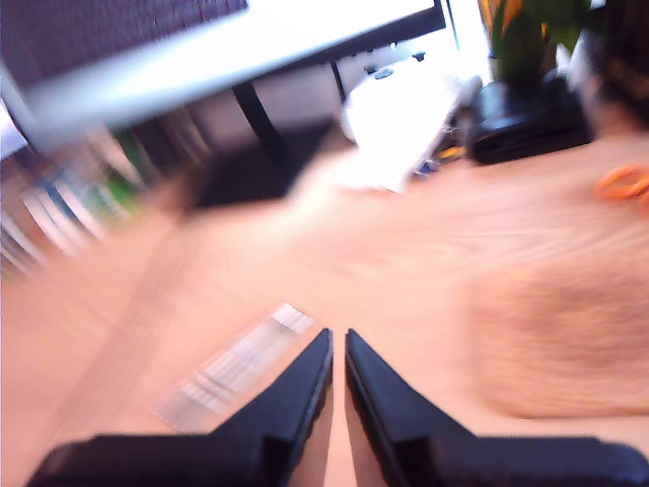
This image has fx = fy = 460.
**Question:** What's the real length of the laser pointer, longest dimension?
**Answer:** Approximately 11.7 centimeters.

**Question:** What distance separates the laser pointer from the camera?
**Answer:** Approximately 32.5 centimeters.

